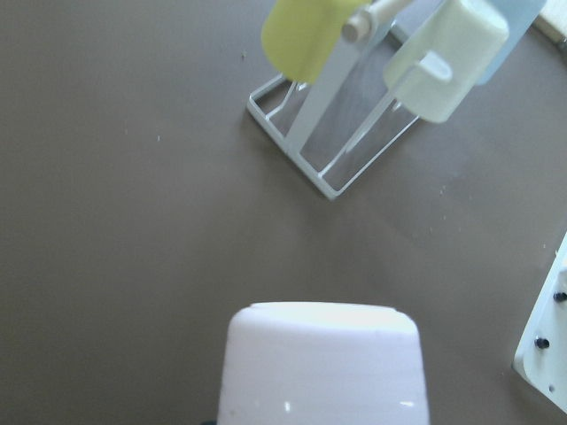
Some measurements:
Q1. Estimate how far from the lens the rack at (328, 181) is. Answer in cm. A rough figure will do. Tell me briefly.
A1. From the viewpoint of this photo, the rack at (328, 181) is 46 centimetres away.

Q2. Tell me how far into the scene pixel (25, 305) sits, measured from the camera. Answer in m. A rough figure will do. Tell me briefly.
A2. From the viewpoint of this photo, pixel (25, 305) is 0.34 metres away.

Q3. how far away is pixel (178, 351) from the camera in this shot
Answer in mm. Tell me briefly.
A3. Relative to the camera, pixel (178, 351) sits at a depth of 352 millimetres.

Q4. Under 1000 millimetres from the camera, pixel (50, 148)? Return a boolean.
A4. true

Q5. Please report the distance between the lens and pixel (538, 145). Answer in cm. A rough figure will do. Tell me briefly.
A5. The distance between the lens and pixel (538, 145) is 58 centimetres.

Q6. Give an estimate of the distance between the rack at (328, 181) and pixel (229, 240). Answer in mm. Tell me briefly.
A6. The vector from the rack at (328, 181) to pixel (229, 240) has a length of 133 millimetres.

